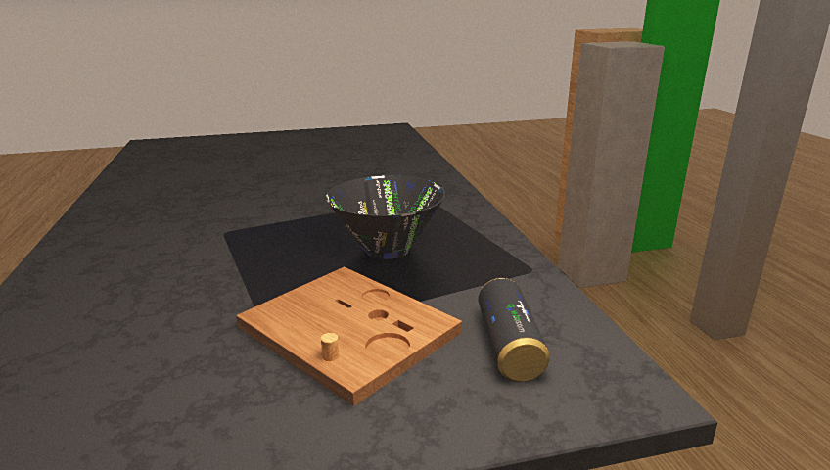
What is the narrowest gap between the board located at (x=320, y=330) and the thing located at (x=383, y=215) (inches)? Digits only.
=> 2
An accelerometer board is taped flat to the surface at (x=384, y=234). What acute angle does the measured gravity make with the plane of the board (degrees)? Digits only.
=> 31
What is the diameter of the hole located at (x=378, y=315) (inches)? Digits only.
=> 1
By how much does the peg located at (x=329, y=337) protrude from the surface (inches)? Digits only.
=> 1
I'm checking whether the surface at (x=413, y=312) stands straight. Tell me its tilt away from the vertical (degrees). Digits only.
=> 90
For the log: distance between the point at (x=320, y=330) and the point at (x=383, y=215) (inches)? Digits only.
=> 7
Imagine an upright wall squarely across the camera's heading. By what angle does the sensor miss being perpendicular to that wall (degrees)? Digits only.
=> 66
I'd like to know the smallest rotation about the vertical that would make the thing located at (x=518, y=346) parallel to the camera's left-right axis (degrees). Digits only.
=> 87
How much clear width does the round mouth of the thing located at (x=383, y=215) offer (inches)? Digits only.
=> 7
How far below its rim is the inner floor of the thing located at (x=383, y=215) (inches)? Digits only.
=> 3
